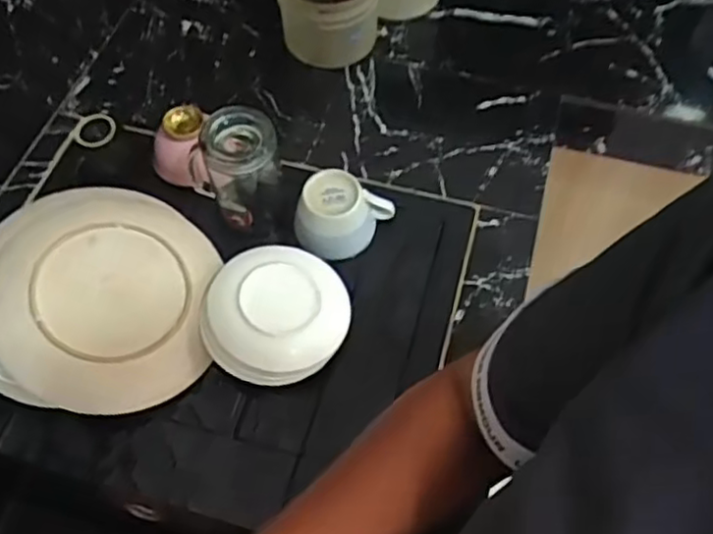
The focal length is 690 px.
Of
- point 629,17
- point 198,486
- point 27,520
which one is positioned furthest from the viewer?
point 629,17

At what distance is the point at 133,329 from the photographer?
26.06 inches

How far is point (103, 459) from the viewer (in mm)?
650

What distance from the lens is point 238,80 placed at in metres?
0.933

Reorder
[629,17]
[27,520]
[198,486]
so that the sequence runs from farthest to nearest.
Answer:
[629,17] → [27,520] → [198,486]

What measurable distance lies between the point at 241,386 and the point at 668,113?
2.063 ft

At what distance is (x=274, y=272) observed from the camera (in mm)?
679

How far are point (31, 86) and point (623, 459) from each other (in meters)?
0.785

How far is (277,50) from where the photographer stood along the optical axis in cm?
94.3

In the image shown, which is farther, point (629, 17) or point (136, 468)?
point (629, 17)

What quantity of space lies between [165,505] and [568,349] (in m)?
0.430

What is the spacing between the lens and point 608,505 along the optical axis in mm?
265

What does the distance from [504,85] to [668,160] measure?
0.812ft

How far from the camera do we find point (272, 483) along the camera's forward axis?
635 mm

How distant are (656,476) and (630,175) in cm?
81.7

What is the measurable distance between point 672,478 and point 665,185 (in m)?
0.865

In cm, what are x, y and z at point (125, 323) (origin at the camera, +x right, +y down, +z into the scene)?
(-22.1, 5.4, 66.1)

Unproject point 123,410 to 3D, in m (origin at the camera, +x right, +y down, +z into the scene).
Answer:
(-0.221, 0.137, 0.657)

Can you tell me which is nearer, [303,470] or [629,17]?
[303,470]

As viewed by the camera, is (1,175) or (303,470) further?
(1,175)

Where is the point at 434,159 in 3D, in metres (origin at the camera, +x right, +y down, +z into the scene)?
(0.093, -0.128, 0.821)

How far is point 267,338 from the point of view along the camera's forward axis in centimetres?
64.8

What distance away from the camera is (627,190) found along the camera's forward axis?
1.016m
